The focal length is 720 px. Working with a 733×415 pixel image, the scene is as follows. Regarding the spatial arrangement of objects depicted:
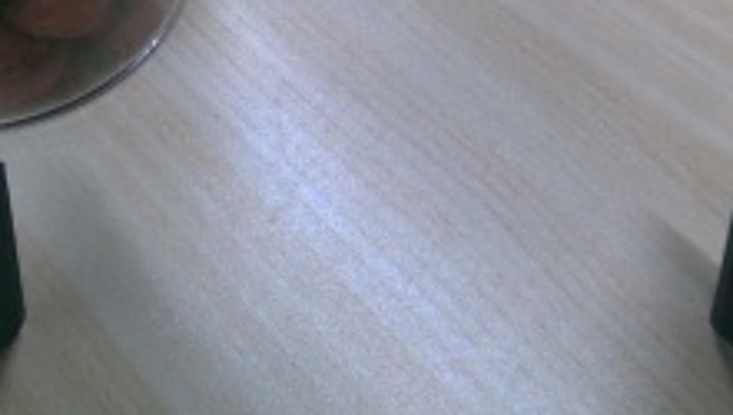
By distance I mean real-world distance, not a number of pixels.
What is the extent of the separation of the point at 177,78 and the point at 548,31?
3.18 inches

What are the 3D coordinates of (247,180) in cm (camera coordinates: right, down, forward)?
(-2.3, -0.5, 13.8)

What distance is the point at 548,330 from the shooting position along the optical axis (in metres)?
0.134

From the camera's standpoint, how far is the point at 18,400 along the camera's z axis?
0.391ft

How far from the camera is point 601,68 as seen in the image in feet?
0.513

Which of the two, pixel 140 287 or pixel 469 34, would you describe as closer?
pixel 140 287

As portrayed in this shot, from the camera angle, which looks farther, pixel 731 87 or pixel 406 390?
pixel 731 87

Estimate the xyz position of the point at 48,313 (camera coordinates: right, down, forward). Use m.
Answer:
(-0.056, 0.019, 0.125)

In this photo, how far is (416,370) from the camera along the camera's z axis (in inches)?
5.05

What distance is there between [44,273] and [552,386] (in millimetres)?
91

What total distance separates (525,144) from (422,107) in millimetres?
22

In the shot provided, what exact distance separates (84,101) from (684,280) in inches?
4.75

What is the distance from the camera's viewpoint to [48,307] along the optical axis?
125mm

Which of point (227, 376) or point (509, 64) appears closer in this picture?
point (227, 376)

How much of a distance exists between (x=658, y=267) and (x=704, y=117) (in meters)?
0.036

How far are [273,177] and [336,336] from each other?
0.033 metres

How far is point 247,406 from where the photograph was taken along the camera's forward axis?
123 mm

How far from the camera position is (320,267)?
13.3cm

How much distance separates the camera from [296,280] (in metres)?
0.132

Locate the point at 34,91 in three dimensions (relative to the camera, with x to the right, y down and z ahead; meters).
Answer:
(-0.064, -0.022, 0.133)

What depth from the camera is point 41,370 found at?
0.121 m
